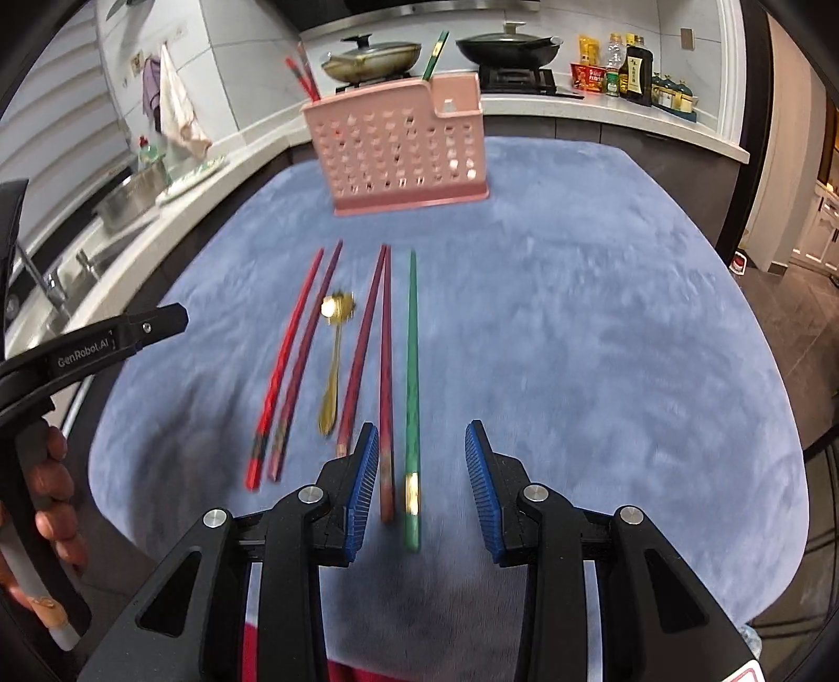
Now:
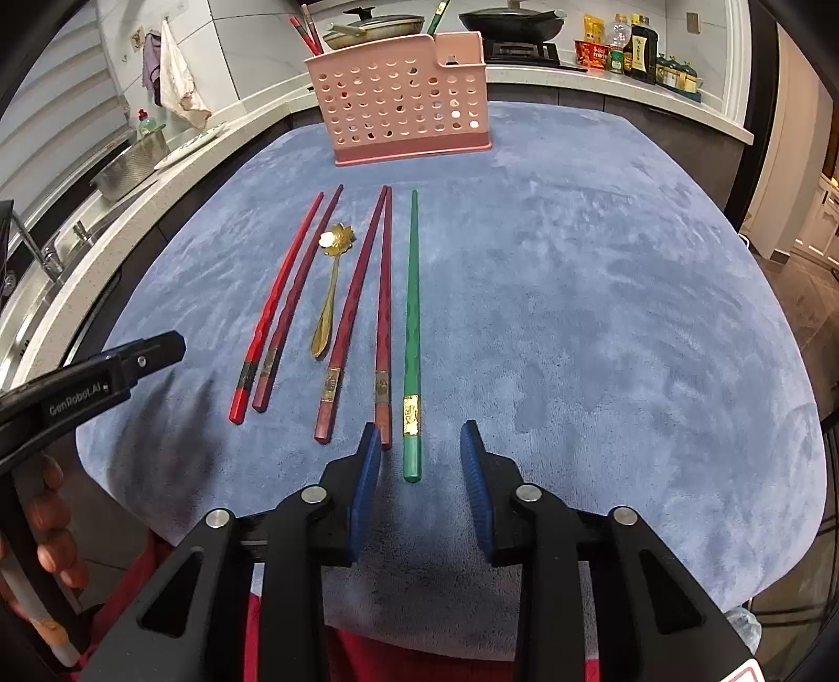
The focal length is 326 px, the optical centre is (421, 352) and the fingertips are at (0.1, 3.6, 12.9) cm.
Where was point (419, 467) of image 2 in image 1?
[418, 539]
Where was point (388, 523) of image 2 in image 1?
[391, 585]
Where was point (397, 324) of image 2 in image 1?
[398, 402]
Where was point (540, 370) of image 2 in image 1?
[529, 449]
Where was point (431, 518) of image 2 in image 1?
[428, 583]
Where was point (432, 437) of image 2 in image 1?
[430, 514]
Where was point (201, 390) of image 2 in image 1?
[216, 456]
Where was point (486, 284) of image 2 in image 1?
[482, 360]
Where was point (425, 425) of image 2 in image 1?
[424, 503]
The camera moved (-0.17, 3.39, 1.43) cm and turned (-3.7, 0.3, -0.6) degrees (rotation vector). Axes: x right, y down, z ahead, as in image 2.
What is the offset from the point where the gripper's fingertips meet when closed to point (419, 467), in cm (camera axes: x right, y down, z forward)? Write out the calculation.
Match in image 1: (418, 539)
Lens distortion: too large to triangulate
Estimated depth ≈ 13.5 cm
Right of the camera = (x - centre x) × depth / focal length = (419 - 421) × 13.5 / 326 = -0.1 cm
Down from the camera = (y - centre y) × depth / focal length = (467 - 352) × 13.5 / 326 = 4.8 cm
From the fingertips = (right, down, depth) - fingertips = (-0.1, 4.8, 13.5) - (0.1, 3.6, 12.9) = (-0.2, 1.2, 0.6) cm
Between the fingers? maybe
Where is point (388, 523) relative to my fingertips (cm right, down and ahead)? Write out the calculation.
Match in image 1: (391, 585)
Lens distortion: too large to triangulate
Estimated depth ≈ 12.4 cm
Right of the camera ≈ -1.4 cm
Down from the camera ≈ 7.2 cm
From the fingertips = (right, down, depth) - fingertips = (-1.4, 7.2, 12.4) - (0.1, 3.6, 12.9) = (-1.5, 3.6, -0.5) cm
Between the fingers? no
